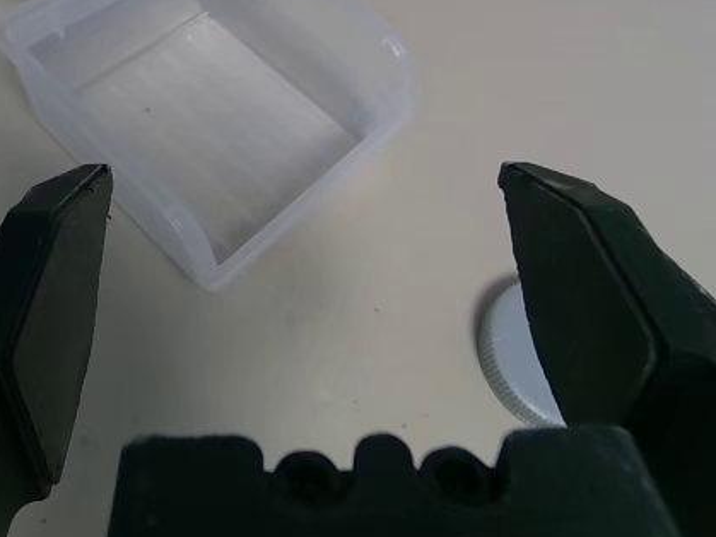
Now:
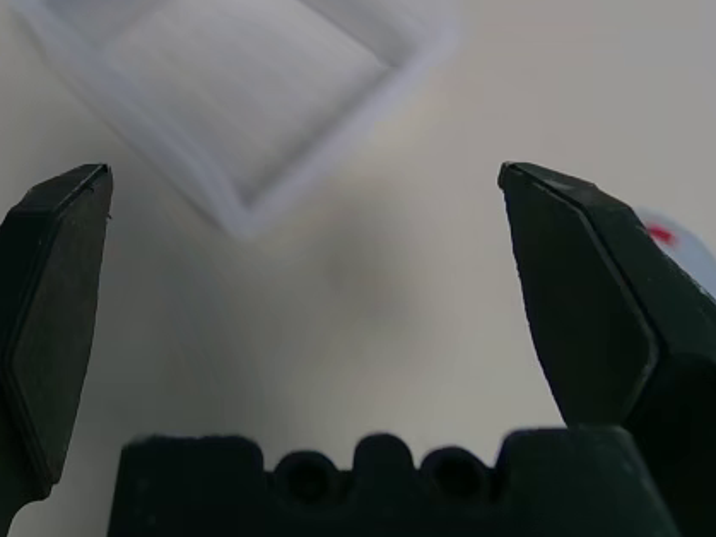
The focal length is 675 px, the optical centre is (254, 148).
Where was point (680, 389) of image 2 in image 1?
on the gripper
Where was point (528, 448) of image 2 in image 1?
on the gripper
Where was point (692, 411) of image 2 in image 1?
on the gripper
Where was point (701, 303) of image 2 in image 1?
on the gripper
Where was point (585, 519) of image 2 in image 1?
on the gripper
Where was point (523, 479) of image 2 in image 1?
on the gripper
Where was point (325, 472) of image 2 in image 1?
on the gripper
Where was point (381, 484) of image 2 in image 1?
on the gripper
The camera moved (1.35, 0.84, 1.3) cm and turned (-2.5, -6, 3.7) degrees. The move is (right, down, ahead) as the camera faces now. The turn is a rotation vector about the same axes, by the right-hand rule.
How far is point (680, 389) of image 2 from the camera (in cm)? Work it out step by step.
Match in image 1: it moves with the camera, so can't triangulate
Depth ~ 7.3 cm
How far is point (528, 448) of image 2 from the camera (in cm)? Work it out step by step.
Match in image 1: it moves with the camera, so can't triangulate
Depth ~ 6.0 cm
